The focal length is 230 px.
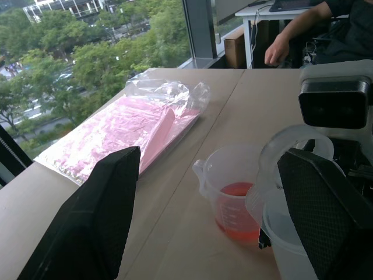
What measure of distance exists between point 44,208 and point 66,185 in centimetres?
5.7

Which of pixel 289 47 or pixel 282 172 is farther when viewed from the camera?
pixel 289 47

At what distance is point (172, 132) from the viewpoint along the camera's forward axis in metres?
0.495

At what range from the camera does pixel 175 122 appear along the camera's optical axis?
1.723 feet

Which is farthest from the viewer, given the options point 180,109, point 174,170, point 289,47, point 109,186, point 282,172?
point 289,47

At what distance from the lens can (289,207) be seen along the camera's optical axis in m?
0.093

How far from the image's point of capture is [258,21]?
118.2 centimetres

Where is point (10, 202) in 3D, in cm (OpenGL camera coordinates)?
(-34.7, -12.0, -44.0)

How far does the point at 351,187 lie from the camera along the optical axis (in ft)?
0.215

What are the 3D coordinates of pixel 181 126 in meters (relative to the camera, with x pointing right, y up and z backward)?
(-0.020, 0.030, -0.508)

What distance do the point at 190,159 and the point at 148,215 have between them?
5.12 inches

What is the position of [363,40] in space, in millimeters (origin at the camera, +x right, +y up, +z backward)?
(629, 366, -850)

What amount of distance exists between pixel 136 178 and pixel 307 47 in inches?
43.27

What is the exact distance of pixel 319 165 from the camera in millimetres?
75

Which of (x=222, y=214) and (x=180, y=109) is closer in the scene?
(x=222, y=214)

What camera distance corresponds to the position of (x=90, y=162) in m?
0.465

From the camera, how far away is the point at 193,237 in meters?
0.316

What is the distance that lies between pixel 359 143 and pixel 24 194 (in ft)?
1.783

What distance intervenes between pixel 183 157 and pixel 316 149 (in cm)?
29.8

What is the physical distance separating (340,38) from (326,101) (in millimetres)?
988

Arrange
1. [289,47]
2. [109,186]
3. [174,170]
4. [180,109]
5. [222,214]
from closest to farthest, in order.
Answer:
[109,186], [222,214], [174,170], [180,109], [289,47]

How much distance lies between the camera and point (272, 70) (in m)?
0.684

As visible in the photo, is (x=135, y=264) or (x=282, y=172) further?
(x=135, y=264)
